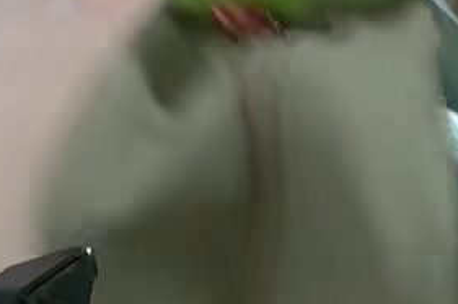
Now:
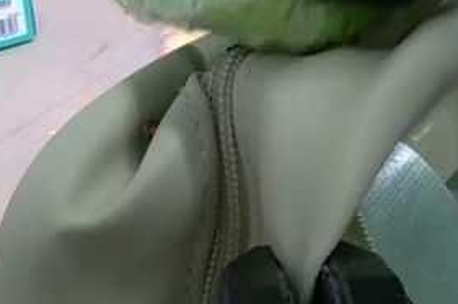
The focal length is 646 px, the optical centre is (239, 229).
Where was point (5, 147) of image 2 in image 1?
out of view
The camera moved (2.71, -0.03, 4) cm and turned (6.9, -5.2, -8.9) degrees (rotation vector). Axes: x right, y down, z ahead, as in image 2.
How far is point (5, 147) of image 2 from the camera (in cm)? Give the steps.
Match in image 1: out of view, so can't triangulate
Estimated depth ≈ 39.2 cm
